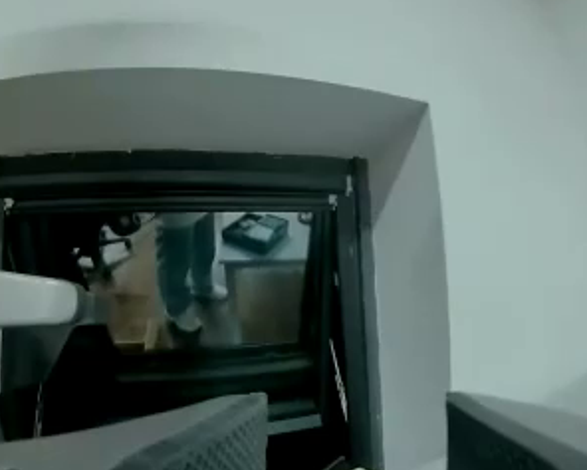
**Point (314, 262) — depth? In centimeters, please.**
95.4 centimeters.

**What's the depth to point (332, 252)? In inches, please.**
30.5 inches.

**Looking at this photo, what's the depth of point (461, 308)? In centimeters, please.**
41.7 centimeters.

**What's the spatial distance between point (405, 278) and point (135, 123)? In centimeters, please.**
59.5 centimeters.

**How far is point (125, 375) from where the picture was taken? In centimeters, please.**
108.5 centimeters.

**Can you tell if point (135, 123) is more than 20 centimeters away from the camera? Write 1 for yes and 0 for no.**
1

